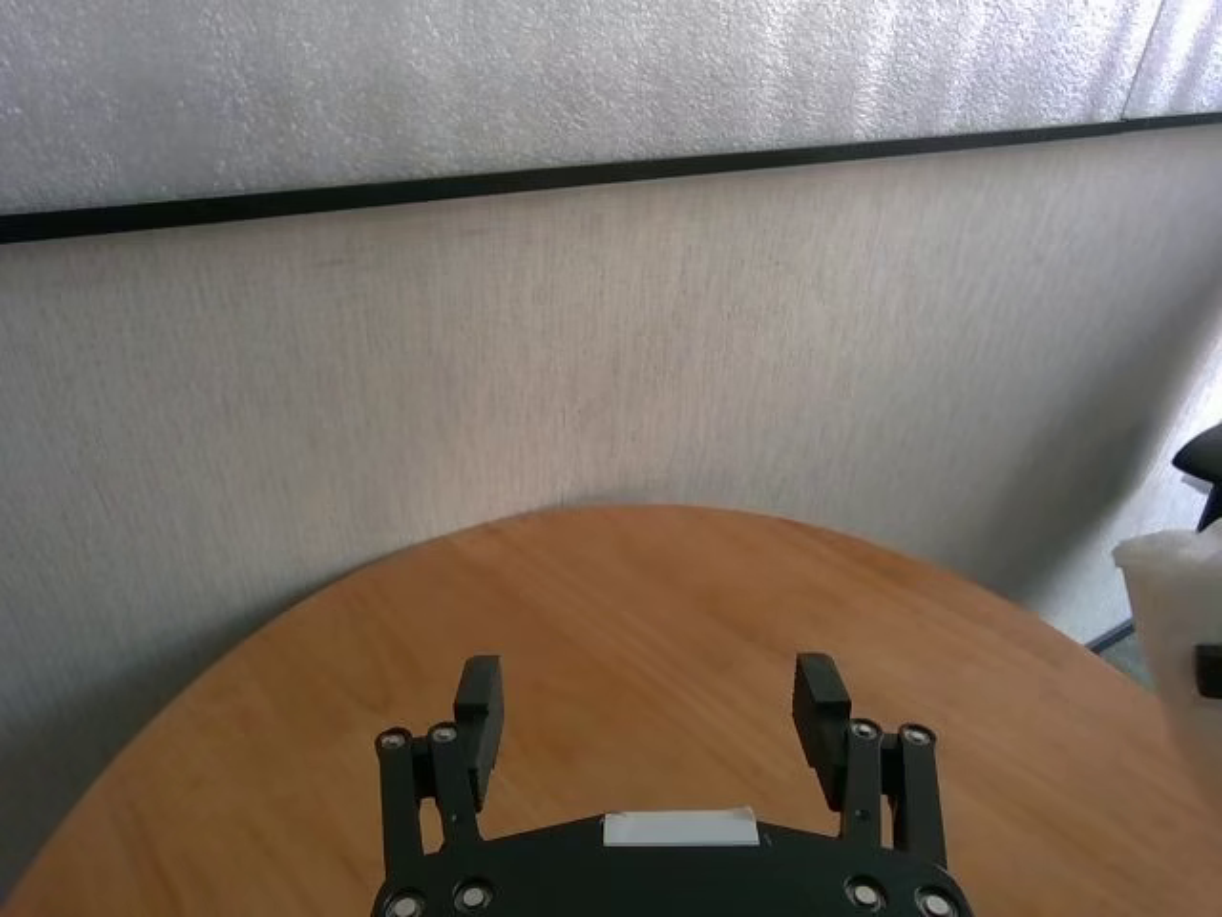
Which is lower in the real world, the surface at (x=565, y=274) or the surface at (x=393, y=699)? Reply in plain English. The surface at (x=393, y=699) is lower.
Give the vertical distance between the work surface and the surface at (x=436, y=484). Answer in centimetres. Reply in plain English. Its height is 4.4 cm.
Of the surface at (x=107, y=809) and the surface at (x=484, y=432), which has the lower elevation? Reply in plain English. It's the surface at (x=107, y=809).
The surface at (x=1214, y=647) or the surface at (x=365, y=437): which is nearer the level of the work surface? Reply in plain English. It's the surface at (x=365, y=437).
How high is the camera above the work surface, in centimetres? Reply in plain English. The camera is at 33.8 cm.
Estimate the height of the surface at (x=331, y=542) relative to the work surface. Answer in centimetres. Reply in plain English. Its height is 2.2 cm.
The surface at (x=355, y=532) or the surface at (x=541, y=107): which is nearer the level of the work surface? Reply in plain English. It's the surface at (x=355, y=532).
